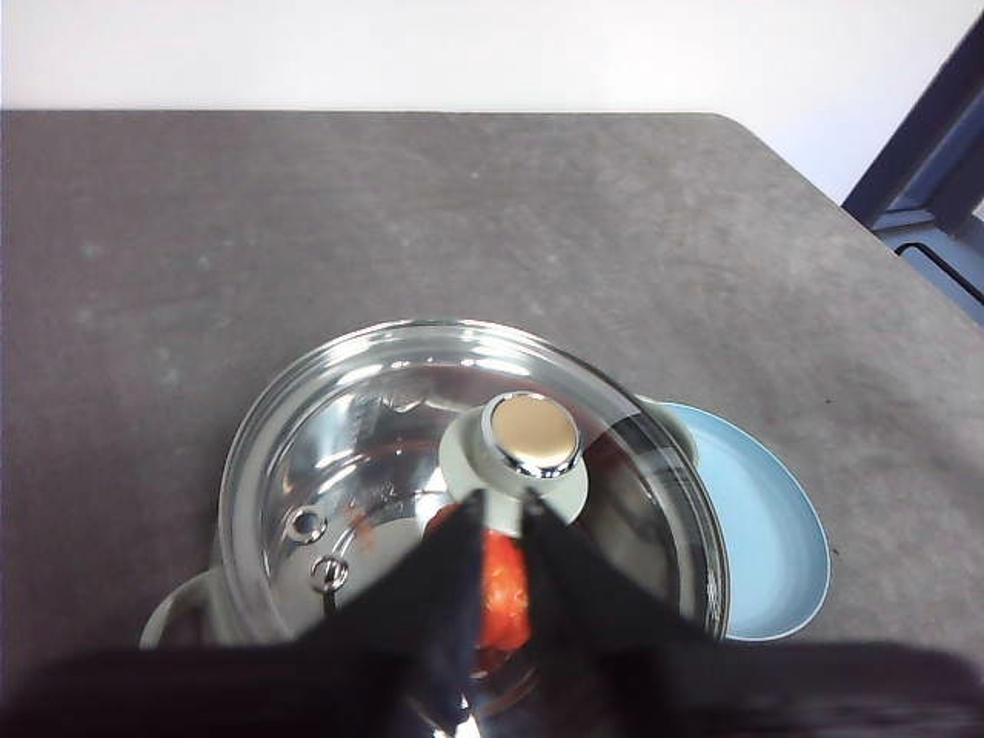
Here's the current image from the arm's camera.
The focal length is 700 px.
(1) In the approach direction, what's the distance between the fingertips and the lid at (397, 414)?
[A] 9 inches [B] 3 inches [C] 2 inches [D] 5 inches
Solution: A
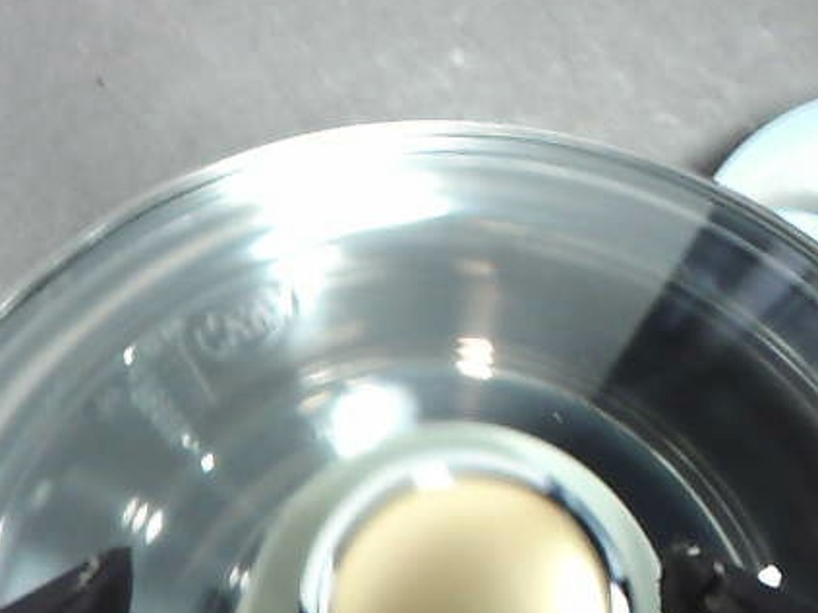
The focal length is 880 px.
(2) In the approach direction, what's the distance between the fingertips and the lid at (345, 323)?
[A] 4 inches [B] 9 inches
Solution: A
